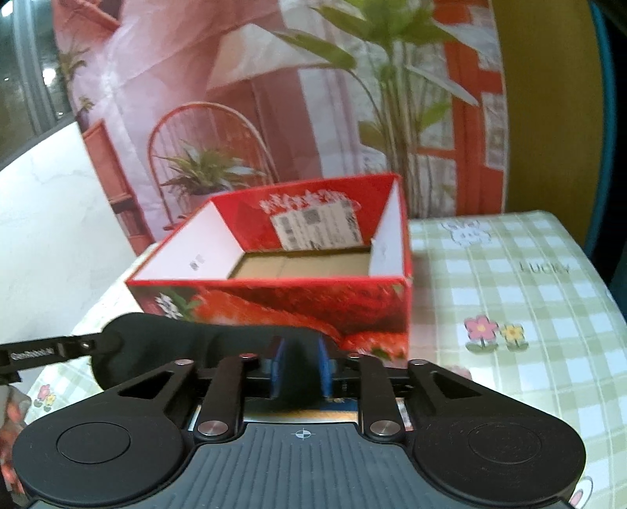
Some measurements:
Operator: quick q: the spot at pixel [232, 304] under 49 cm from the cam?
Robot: yes
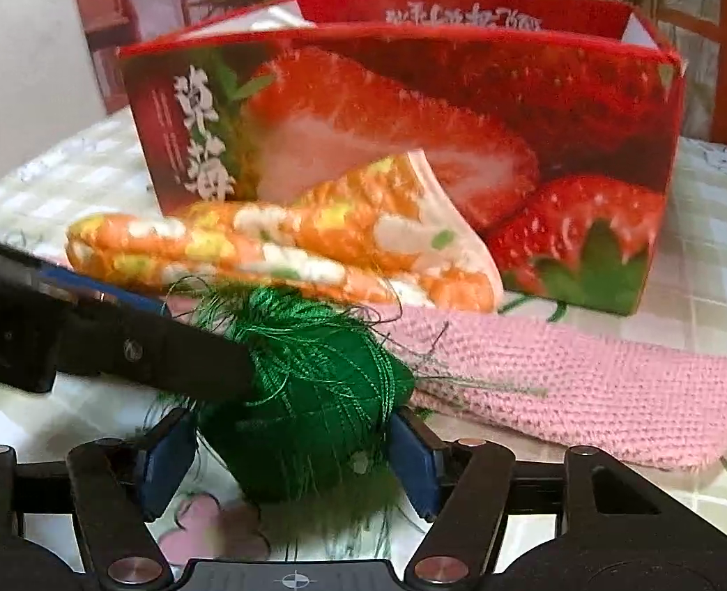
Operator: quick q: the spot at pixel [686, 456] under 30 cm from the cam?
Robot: yes
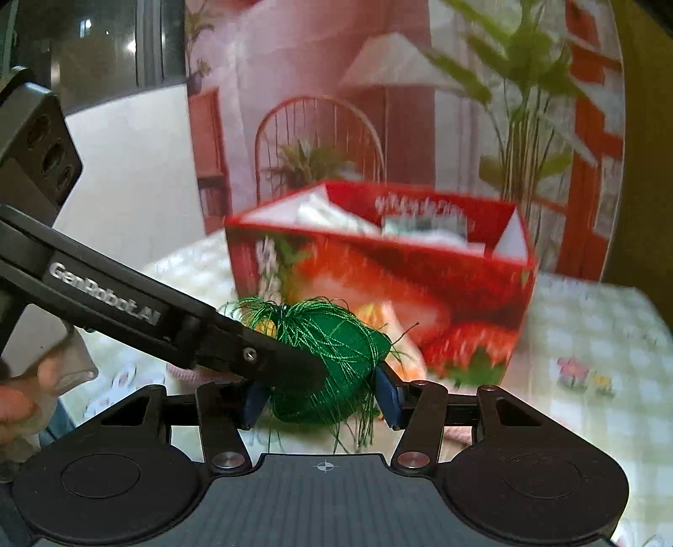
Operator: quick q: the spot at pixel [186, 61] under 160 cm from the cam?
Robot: yes
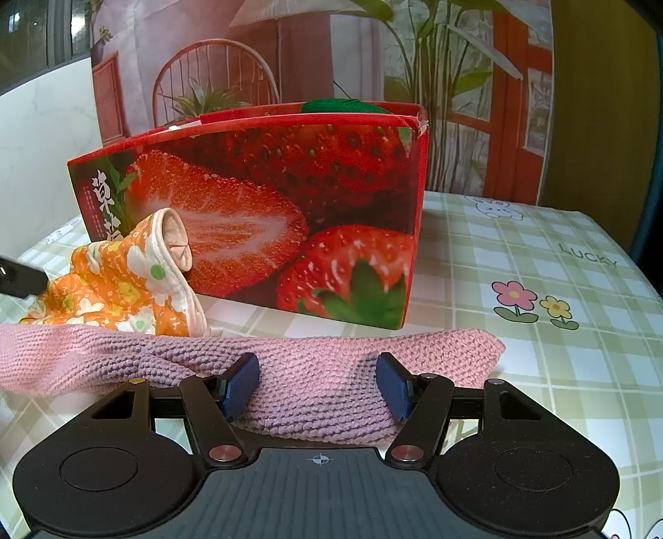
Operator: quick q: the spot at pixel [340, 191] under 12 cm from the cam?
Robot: no
